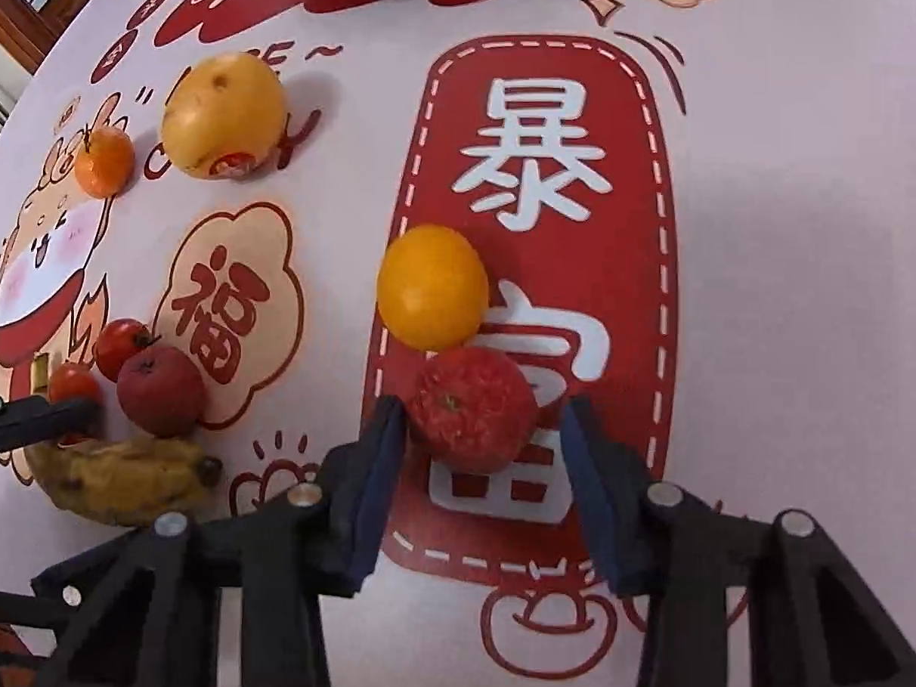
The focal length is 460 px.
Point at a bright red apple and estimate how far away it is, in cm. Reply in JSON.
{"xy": [472, 409], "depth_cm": 10.6}
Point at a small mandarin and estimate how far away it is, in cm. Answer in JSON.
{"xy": [102, 163], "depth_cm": 17.4}
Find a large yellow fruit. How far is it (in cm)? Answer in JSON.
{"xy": [224, 128], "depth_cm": 14.4}
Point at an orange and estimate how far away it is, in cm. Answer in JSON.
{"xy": [431, 286], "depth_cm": 11.9}
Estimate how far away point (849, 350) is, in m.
0.119
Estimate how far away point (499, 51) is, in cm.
18.2
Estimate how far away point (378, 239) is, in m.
0.158
